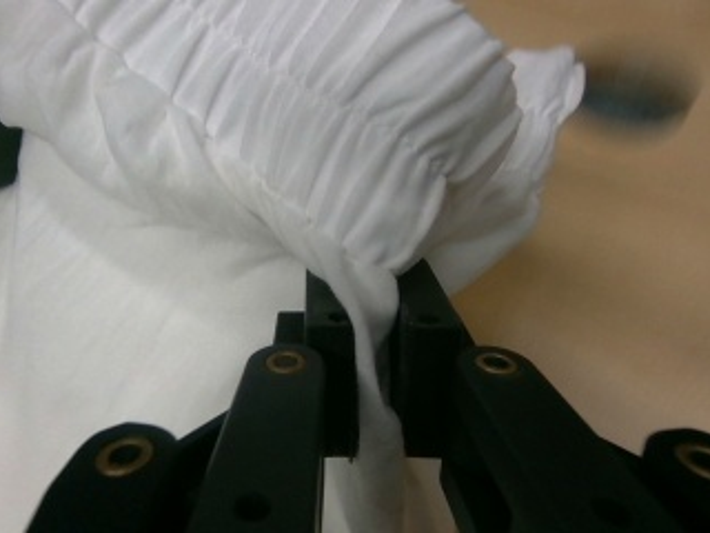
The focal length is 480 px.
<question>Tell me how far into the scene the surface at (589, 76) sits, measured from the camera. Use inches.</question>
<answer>Maybe 8.3 inches.</answer>
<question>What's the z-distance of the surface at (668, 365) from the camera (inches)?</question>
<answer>Its depth is about 6.0 inches.</answer>
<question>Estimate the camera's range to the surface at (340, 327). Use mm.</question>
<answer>78 millimetres.</answer>
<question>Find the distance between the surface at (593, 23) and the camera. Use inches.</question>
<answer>8.9 inches.</answer>
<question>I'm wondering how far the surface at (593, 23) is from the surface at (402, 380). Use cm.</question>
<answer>roughly 21.8 centimetres</answer>
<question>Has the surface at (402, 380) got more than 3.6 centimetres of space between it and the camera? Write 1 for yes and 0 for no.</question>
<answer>1</answer>
